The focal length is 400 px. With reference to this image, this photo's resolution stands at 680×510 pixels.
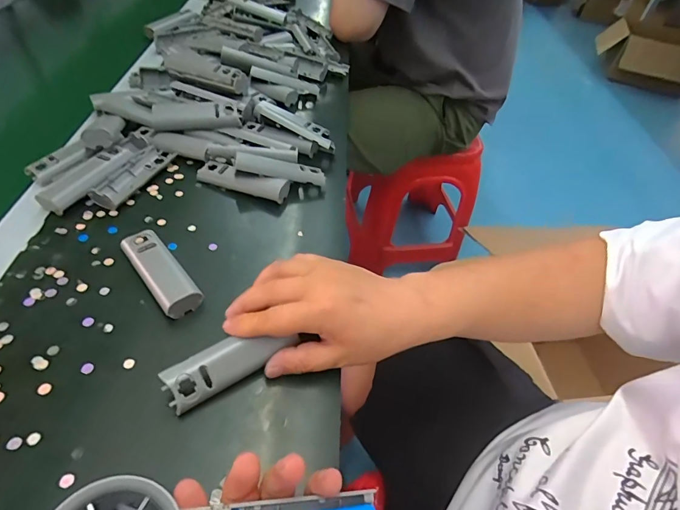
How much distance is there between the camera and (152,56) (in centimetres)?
68.0

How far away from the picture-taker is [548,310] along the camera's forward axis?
14.52 inches

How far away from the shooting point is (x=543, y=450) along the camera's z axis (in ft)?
1.045

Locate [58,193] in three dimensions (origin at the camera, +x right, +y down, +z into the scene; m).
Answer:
(-0.284, -0.062, 0.404)

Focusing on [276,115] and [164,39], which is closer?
[276,115]

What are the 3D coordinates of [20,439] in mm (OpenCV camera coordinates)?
(-216, 125, 272)

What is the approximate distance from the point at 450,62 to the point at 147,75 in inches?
27.42

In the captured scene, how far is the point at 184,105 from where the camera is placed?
1.690 ft

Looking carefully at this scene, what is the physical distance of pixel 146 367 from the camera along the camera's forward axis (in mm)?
315

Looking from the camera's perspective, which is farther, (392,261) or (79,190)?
(392,261)

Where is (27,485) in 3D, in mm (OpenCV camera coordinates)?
(-199, 146, 255)

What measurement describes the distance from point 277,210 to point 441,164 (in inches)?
31.39

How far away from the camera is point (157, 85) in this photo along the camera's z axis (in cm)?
59.1

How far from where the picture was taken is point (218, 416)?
29.7 cm

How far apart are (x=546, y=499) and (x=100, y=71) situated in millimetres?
1018

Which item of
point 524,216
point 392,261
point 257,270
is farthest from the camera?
point 524,216

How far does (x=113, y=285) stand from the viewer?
1.185ft

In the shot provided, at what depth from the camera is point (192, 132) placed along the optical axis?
0.509 meters

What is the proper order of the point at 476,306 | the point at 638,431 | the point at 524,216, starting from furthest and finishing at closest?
the point at 524,216, the point at 476,306, the point at 638,431

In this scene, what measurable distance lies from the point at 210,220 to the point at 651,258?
404mm

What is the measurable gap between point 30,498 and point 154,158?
0.361 metres

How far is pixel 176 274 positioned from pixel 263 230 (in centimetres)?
11.0

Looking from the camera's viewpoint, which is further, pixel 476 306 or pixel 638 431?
pixel 476 306
